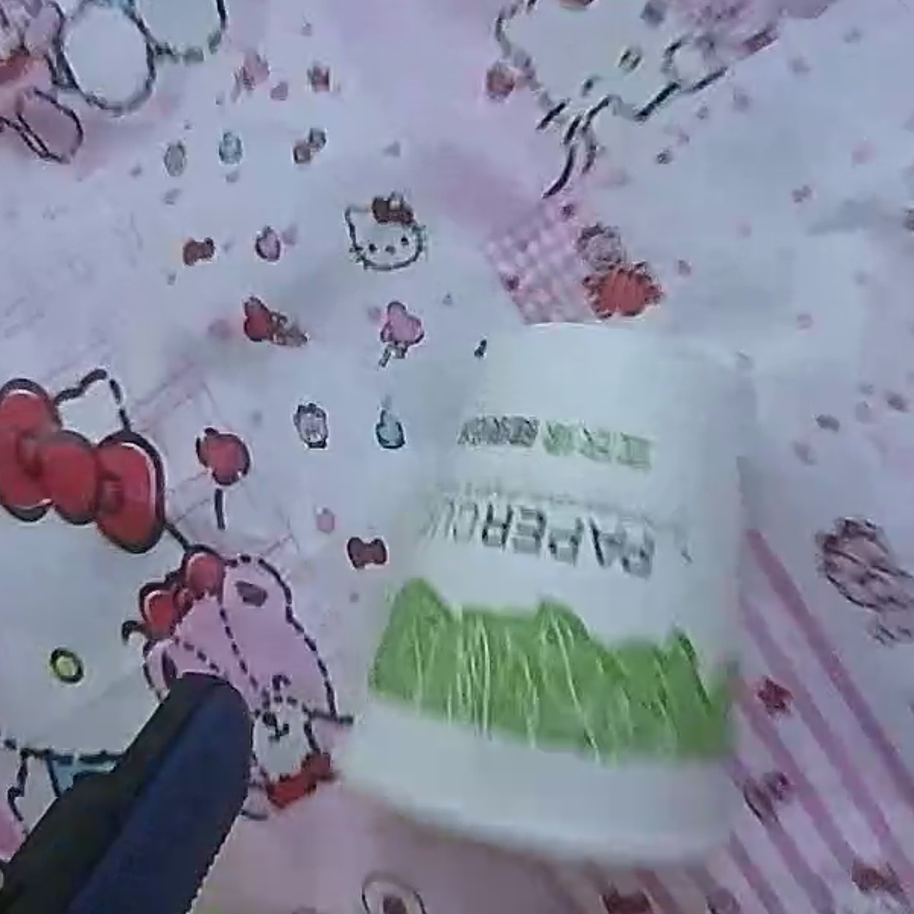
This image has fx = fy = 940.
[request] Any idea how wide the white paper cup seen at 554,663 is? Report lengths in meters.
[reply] Something like 0.056 m.
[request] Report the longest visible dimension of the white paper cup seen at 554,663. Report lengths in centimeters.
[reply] Somewhere around 8.3 cm.
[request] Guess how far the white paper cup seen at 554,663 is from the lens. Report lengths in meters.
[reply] Depth: 0.134 m.
